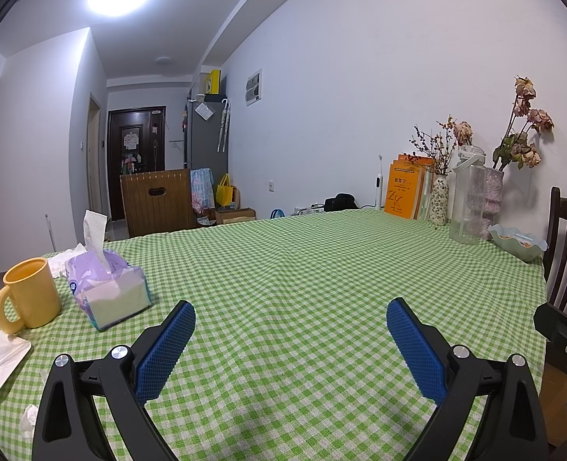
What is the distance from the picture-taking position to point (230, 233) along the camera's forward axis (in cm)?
62.7

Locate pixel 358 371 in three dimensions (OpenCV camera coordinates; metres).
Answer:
(0.072, 0.136, 0.194)

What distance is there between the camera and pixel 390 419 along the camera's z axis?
13.5cm

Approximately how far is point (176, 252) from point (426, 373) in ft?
1.68

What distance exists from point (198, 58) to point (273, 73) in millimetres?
2193

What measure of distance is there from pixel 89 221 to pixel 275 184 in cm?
185.0

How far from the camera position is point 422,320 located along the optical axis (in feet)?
0.85

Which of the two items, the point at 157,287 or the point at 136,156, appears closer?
the point at 157,287

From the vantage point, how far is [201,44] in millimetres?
2484

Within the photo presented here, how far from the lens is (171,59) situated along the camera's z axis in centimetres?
277.4

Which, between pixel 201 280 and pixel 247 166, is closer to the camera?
pixel 201 280

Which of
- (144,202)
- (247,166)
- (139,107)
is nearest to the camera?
(144,202)

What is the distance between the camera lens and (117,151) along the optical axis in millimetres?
3505

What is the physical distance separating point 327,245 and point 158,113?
465.4 cm

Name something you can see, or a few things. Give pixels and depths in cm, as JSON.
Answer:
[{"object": "green-checked counter", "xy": [293, 269], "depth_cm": 42.3}]

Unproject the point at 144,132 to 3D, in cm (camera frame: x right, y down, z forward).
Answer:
(-263.2, -185.3, 370.6)

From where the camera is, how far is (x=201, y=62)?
288.6cm

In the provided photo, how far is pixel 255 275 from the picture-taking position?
397mm
